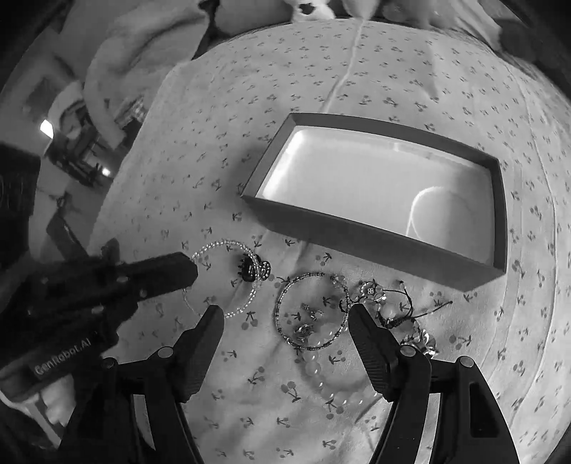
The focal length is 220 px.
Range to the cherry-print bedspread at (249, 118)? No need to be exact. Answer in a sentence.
From where the picture was taken, the cherry-print bedspread at (249, 118) is about 25 cm away.
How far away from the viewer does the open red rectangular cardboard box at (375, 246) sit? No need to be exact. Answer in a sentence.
The depth of the open red rectangular cardboard box at (375, 246) is 13 cm.
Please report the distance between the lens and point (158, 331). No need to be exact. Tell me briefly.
Measured from the camera, point (158, 331) is 19 cm away.
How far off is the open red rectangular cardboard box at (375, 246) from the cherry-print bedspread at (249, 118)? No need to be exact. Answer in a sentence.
distance from the cherry-print bedspread at (249, 118) to the open red rectangular cardboard box at (375, 246) is roughly 24 cm
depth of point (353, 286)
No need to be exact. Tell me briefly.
Point (353, 286) lies at roughly 16 cm from the camera.
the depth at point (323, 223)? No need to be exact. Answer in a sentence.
Seen from the camera, point (323, 223) lies at a depth of 13 cm.
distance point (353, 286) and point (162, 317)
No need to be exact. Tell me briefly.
The Euclidean distance from point (353, 286) to point (162, 317) measures 19 cm.
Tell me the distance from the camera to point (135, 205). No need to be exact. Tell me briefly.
The photo places point (135, 205) at a depth of 29 cm.
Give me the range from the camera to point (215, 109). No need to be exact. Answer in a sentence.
From the viewpoint of this photo, point (215, 109) is 30 cm away.
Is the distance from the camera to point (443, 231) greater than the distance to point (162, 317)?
no
